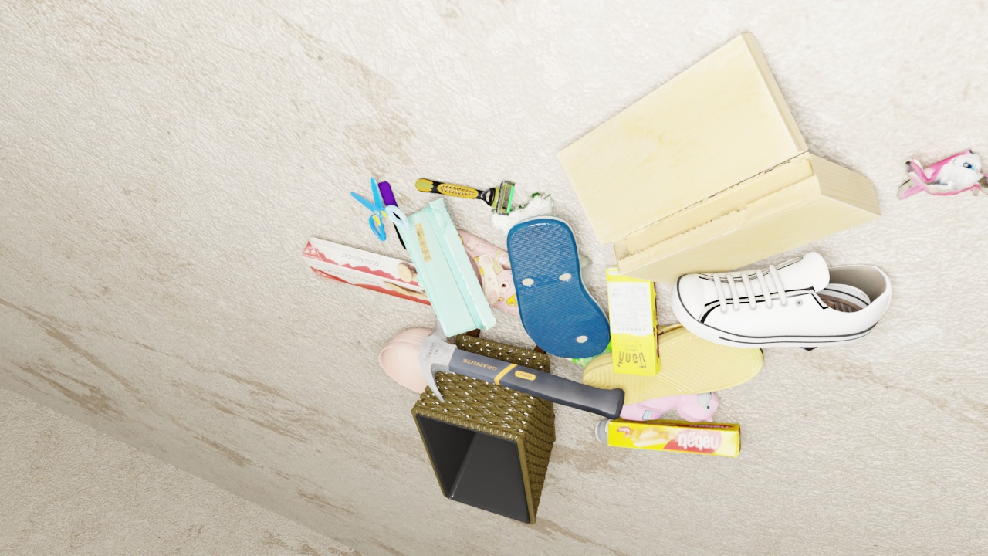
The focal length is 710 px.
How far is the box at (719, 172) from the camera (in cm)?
75.1
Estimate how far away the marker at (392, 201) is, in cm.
103.5
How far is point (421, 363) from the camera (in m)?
1.223
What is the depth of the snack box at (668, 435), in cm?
113.6
